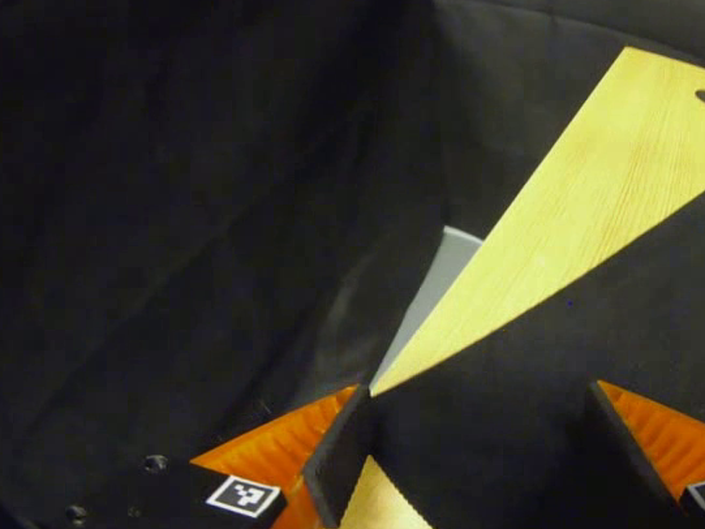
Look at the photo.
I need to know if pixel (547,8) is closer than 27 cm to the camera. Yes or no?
no
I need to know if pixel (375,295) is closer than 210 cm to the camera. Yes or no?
yes
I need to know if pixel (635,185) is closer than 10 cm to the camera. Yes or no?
no
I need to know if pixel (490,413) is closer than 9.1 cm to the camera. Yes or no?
no
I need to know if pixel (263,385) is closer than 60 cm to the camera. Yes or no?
no
